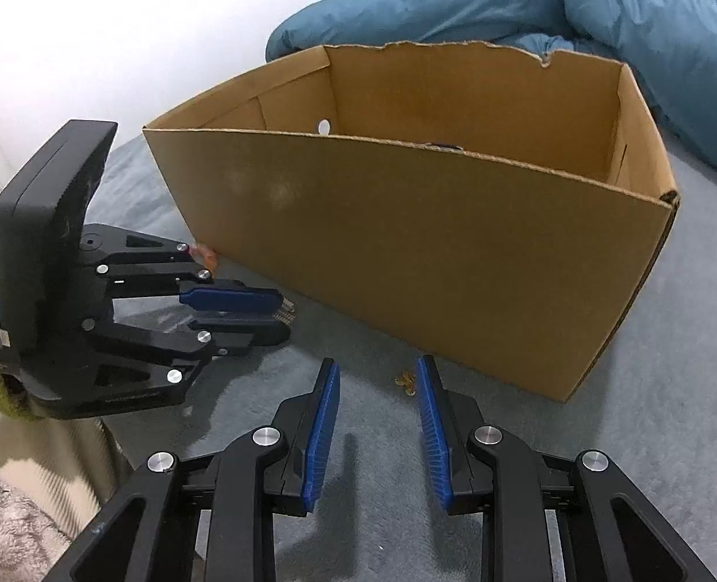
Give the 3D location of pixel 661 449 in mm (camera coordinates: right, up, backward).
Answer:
(138, -75, -105)

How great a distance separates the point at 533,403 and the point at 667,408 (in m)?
0.077

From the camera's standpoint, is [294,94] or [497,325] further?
[294,94]

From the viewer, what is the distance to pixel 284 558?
113mm

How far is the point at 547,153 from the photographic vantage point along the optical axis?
9.94 inches

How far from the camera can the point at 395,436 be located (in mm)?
145

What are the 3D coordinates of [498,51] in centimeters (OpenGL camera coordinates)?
(10.9, 19.2, -21.9)

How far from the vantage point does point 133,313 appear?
22.8cm

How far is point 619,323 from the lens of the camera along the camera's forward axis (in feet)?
0.299

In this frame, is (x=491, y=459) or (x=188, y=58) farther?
(x=188, y=58)

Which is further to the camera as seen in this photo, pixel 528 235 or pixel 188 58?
pixel 188 58

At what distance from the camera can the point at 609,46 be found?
336 millimetres

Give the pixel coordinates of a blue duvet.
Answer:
(659, 21)

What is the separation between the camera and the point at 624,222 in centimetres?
6.8

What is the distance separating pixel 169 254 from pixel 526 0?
26.16 inches

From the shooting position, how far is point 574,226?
79 millimetres

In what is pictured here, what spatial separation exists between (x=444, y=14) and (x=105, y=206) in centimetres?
64.6

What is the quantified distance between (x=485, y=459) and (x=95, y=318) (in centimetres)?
17.4
